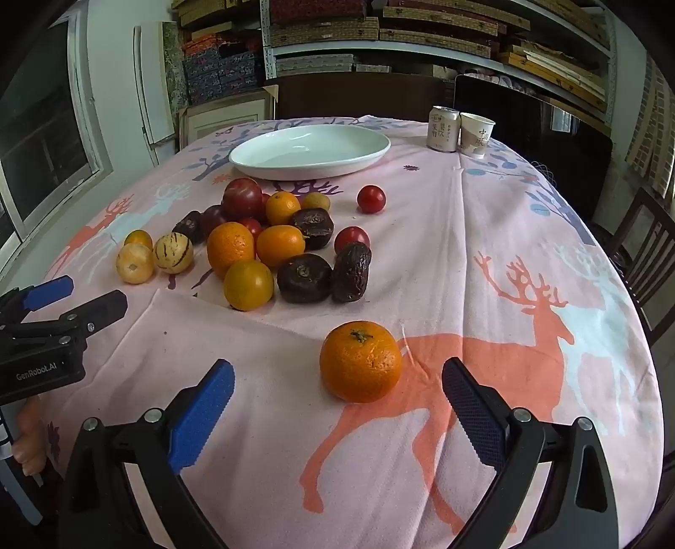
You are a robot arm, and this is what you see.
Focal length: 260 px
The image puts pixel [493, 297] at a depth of 19 centimetres.
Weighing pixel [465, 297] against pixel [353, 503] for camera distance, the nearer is pixel [353, 503].
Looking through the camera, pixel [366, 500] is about 10 centimetres away.
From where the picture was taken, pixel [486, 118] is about 38 centimetres away.
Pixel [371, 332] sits 13 centimetres from the camera.
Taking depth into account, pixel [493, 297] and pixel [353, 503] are 18 centimetres apart.
